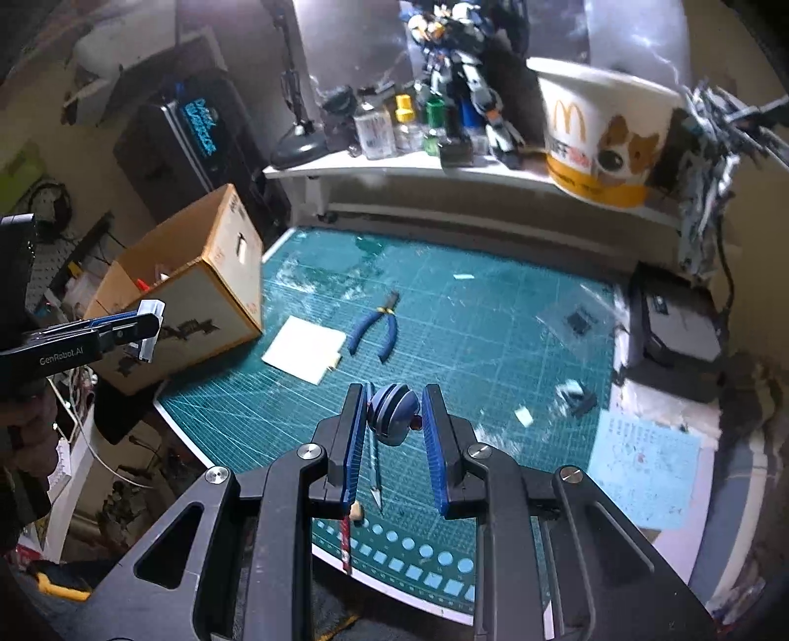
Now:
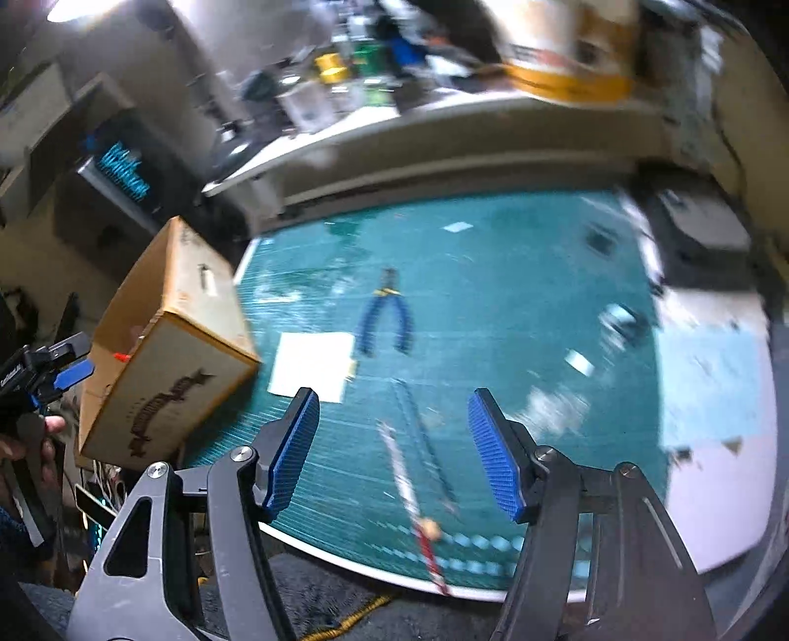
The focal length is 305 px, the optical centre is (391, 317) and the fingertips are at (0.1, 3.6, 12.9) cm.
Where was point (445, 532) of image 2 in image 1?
[366, 518]
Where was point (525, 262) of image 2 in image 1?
[508, 320]
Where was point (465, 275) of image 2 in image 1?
[455, 316]
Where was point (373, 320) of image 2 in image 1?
[368, 330]
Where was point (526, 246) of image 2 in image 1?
[513, 308]
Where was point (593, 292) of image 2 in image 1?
[558, 362]
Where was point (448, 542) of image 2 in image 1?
[366, 527]
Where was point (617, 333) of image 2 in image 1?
[565, 401]
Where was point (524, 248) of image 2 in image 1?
[511, 309]
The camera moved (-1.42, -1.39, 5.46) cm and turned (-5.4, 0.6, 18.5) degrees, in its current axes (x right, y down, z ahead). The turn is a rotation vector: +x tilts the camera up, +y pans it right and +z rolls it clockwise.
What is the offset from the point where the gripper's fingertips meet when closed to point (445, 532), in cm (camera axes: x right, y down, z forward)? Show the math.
In image 1: (366, 518)
Lens distortion: too large to triangulate
Depth by eye ≈ 20.4 cm
Right of the camera ≈ 4.5 cm
Down from the camera ≈ 17.7 cm
Offset = (right, down, depth) − fingertips = (4.5, 17.7, 20.4) − (0.1, 3.6, 12.9) = (4.4, 14.1, 7.5) cm
Would closing now pinch that exact spot? no
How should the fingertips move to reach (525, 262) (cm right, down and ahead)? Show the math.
In image 1: (508, 320)
Lens distortion: too large to triangulate
Depth by eye ≈ 29.5 cm
Right of the camera ≈ 14.0 cm
Down from the camera ≈ -5.9 cm
Offset = (right, down, depth) − fingertips = (14.0, -5.9, 29.5) − (0.1, 3.6, 12.9) = (13.9, -9.5, 16.6) cm
Would closing now pinch that exact spot? no
